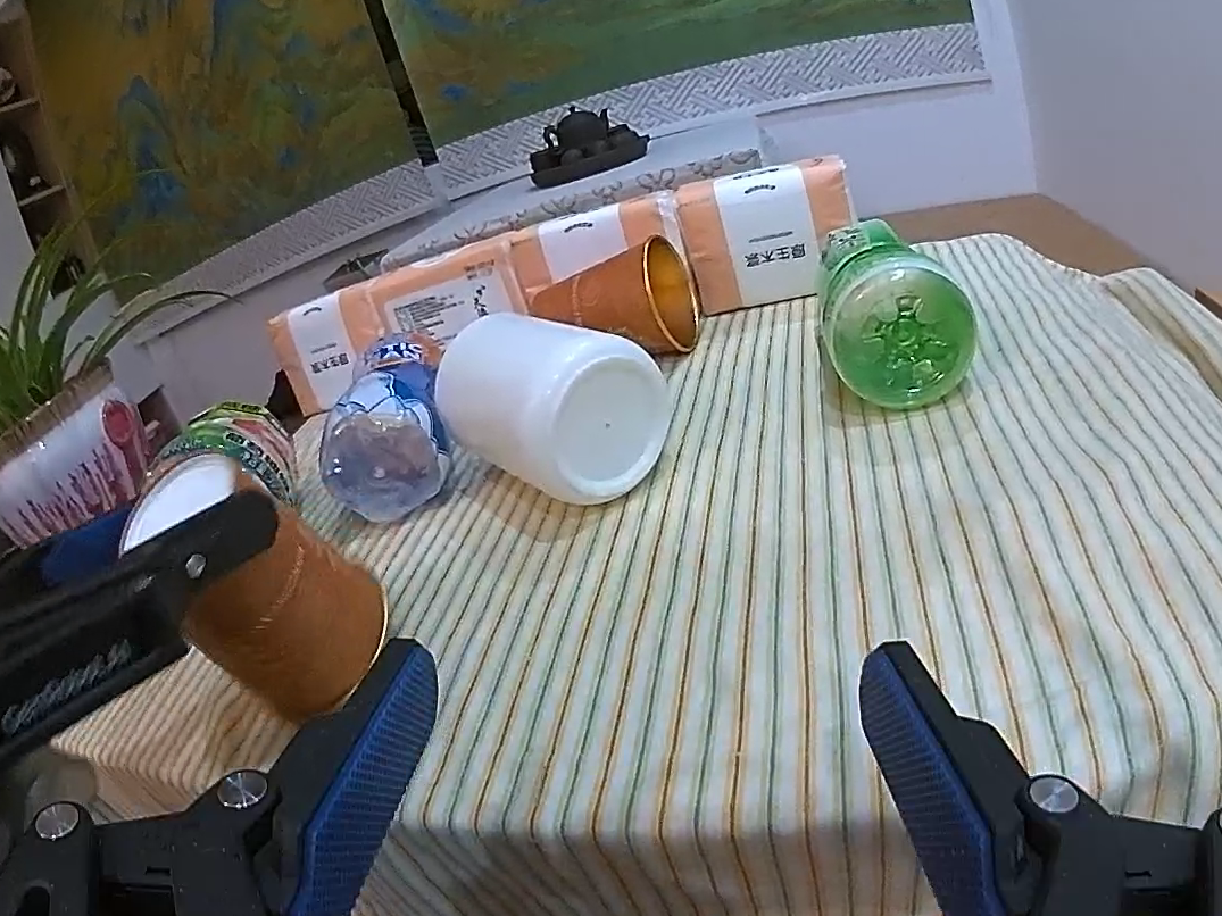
Which arrow key, right or left, moves a cursor on this image from the cup toward the green bottle at <898, 329>?
right
If the green bottle at <898, 329> got shoved away from the cup, would it move to the right from the camera's view?
yes
